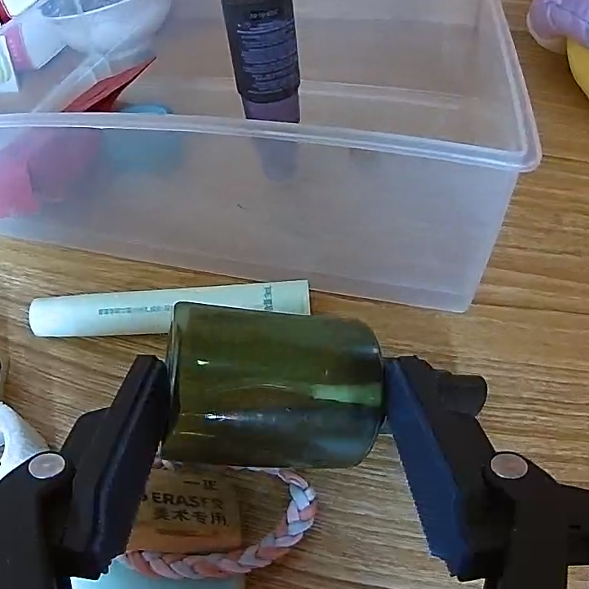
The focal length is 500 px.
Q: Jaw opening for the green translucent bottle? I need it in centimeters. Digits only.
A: 4.8
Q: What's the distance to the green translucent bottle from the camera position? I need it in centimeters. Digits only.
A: 10.9
